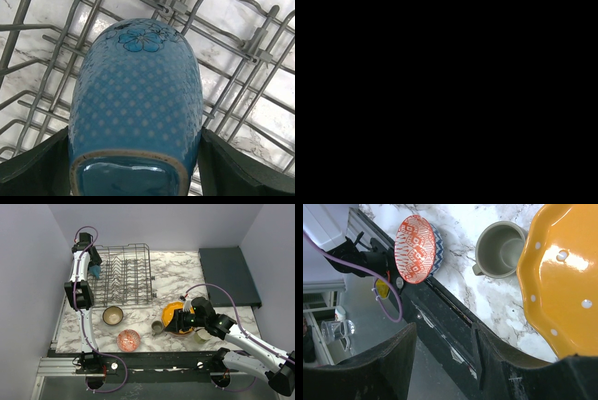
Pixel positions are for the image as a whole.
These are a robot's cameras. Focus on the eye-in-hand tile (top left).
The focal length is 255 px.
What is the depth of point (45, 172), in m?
0.10
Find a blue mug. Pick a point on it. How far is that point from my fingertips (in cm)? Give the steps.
Where the fingertips would meet: pixel (137, 135), depth ≈ 14.9 cm
Blue mug: pixel (133, 113), depth ≈ 10.9 cm
Ahead = object depth - fingertip depth = 10.9 - 14.9 = -4.0 cm
Right of the fingertips ≈ 0.0 cm
Down from the fingertips ≈ -1.4 cm
Straight-line distance = √(ahead² + right² + down²) = √((-4.0)² + 0.0² + (-1.4)²) = 4.2 cm
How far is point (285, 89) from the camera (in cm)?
22.9
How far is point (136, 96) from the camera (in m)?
0.11
